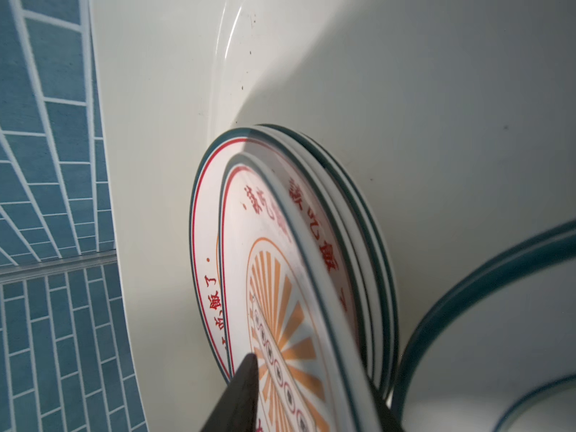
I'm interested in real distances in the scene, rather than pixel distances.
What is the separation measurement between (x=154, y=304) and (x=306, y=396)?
7.87 inches

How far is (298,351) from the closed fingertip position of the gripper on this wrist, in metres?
0.004

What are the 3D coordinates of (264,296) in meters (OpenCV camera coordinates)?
(-0.012, 0.039, 0.127)

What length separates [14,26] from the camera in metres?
0.21

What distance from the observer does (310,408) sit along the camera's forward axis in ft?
0.30

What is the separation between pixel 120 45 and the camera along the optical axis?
156mm

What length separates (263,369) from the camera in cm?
13.0

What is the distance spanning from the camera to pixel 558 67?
0.06 metres

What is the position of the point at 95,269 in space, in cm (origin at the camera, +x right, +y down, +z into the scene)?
(-58.9, 15.2, 74.8)

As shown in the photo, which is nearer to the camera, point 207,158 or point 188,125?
point 207,158

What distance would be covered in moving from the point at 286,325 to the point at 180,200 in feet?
0.54

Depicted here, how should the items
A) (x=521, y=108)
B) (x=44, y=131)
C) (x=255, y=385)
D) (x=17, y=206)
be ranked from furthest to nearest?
1. (x=17, y=206)
2. (x=44, y=131)
3. (x=255, y=385)
4. (x=521, y=108)

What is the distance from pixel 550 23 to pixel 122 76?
210 mm

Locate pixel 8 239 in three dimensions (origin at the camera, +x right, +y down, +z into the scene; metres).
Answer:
(-0.573, 0.045, 0.506)

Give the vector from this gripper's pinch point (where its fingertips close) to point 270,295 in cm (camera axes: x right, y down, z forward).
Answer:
(-1.1, -1.7, 2.6)

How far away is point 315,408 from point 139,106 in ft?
0.67

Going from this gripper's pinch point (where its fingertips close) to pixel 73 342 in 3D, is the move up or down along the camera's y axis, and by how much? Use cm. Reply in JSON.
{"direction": "down", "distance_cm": 27.2}

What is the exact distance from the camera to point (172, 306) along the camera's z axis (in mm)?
244

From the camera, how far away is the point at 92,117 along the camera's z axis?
31.1 centimetres

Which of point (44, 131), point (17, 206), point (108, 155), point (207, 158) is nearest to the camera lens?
point (207, 158)

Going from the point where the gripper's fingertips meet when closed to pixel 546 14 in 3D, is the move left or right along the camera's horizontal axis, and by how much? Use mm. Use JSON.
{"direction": "right", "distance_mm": 67}

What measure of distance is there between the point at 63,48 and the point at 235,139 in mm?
230

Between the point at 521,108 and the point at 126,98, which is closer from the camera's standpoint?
the point at 521,108

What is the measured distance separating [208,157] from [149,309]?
0.540 ft

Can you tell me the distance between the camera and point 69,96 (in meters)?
0.28

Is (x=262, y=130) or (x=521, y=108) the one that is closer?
(x=521, y=108)

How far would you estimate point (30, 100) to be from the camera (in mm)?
266
